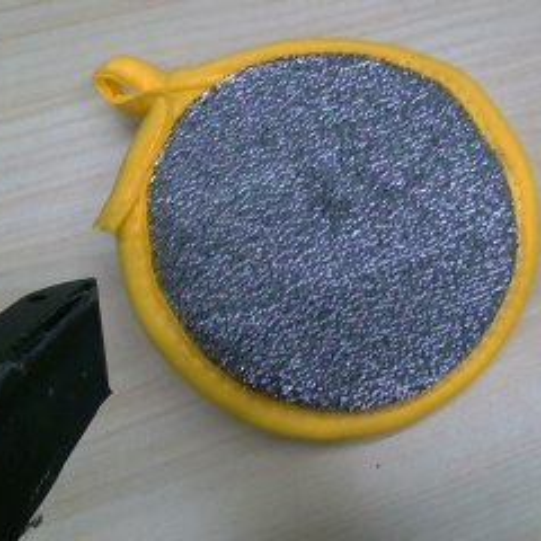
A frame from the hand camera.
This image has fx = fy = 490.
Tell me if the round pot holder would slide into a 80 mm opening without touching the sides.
no
